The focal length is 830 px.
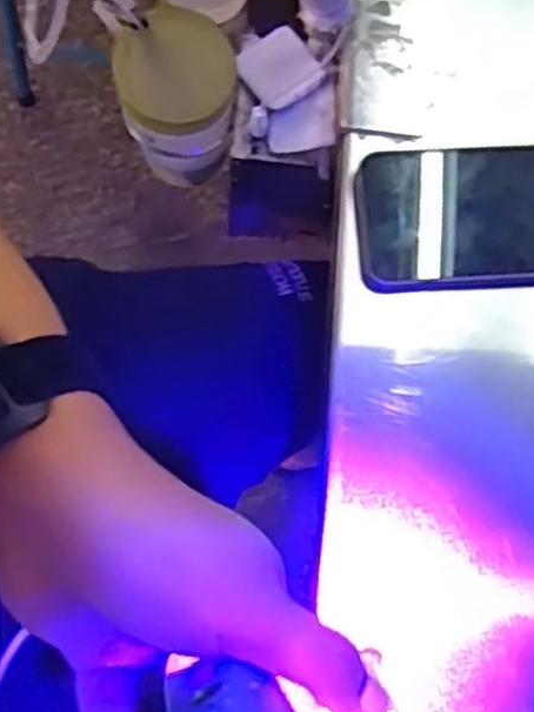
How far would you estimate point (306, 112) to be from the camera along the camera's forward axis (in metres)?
0.53

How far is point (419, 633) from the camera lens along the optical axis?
1.965 ft

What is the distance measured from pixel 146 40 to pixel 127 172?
30.69 inches

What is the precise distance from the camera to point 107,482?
257mm

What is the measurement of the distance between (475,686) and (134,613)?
0.41 m

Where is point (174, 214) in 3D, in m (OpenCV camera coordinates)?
(-0.135, -0.214, 1.256)

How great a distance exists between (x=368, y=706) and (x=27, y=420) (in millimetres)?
142

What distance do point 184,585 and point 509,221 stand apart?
11.73 inches

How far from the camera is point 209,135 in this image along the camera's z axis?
561 mm

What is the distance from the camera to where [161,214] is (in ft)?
4.14

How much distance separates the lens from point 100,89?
128.8cm

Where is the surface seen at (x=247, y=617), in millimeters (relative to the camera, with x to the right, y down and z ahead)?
(-5, 80, 255)

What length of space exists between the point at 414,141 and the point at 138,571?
0.32 meters

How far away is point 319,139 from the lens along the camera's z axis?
20.92 inches

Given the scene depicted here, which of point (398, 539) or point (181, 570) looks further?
point (398, 539)

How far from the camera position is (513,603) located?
0.57 metres

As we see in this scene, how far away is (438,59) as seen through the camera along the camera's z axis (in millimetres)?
490

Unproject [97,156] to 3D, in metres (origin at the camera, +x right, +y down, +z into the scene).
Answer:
(-0.257, -0.307, 1.287)

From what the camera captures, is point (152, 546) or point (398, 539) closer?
point (152, 546)

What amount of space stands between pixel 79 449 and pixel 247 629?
75mm
